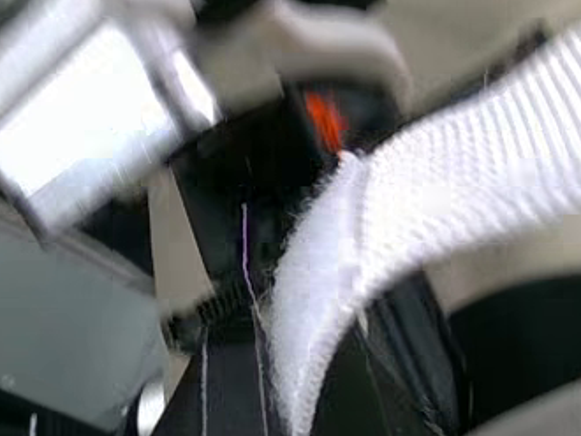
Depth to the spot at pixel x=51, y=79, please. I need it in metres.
approx. 0.096m
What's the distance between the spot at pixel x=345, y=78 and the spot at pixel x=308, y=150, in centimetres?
approx. 2.4cm
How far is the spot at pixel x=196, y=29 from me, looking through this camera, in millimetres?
approx. 103mm
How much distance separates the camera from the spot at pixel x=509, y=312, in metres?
approx. 0.163m
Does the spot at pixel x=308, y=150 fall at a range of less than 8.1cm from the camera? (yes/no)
no
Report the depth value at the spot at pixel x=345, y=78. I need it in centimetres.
approx. 15.3cm
